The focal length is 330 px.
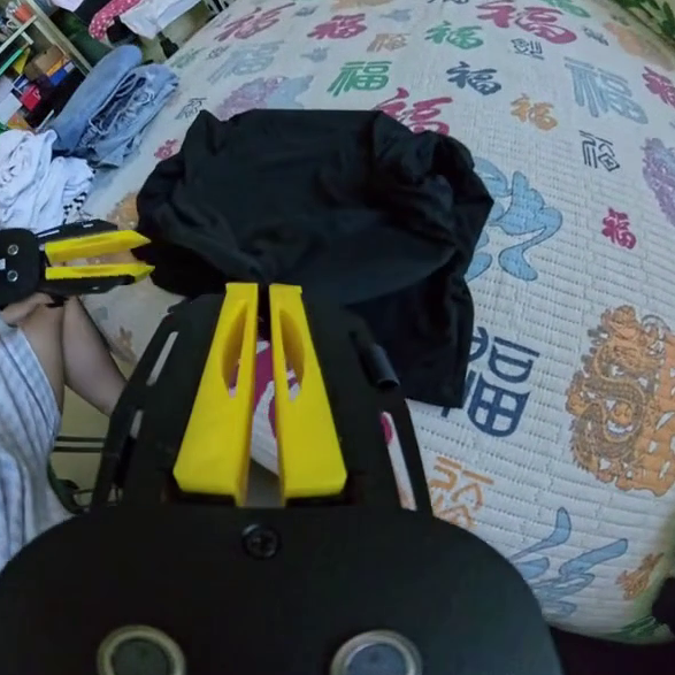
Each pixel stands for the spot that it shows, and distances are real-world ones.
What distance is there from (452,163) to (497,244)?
0.331ft

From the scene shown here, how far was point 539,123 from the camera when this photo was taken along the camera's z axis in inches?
13.36

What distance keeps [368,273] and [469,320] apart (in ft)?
0.34

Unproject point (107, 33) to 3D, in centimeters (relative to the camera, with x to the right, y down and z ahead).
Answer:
(-96.2, -134.6, 77.5)

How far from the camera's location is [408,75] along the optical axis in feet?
1.33

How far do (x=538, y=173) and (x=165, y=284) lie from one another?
49.0 centimetres

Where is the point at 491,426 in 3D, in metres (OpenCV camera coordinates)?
(0.139, 0.080, 0.276)

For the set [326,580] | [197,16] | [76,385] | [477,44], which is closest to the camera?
[326,580]

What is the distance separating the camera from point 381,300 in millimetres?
315

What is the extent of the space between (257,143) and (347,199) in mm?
178

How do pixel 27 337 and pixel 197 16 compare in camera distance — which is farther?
pixel 197 16

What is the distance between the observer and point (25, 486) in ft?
0.80

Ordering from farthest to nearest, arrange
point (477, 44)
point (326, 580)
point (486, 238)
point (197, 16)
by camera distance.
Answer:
point (197, 16)
point (477, 44)
point (486, 238)
point (326, 580)

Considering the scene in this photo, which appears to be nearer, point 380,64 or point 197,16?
point 380,64

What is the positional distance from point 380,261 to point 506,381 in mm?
165

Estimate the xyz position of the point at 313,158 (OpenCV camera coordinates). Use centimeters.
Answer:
(-2.4, -22.1, 36.4)

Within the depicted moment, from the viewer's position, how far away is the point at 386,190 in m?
0.32

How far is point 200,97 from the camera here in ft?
1.67

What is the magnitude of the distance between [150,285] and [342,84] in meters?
0.44

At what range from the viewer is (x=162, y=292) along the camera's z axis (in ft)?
1.26

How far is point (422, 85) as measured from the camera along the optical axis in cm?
39.3

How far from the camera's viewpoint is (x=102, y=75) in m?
0.42

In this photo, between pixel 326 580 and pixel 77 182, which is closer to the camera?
pixel 326 580
